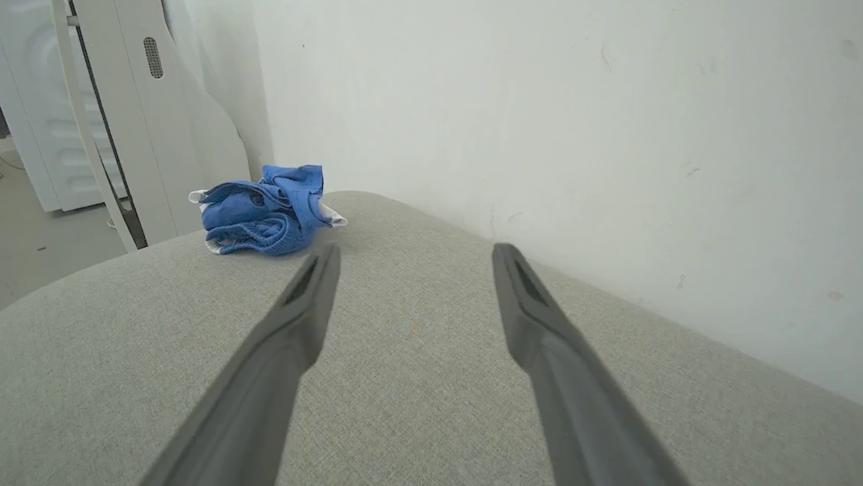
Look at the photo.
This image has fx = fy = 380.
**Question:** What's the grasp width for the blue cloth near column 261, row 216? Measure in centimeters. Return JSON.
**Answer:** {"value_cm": 8.3}

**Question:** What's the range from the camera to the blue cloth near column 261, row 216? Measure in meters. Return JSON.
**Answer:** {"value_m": 0.435}

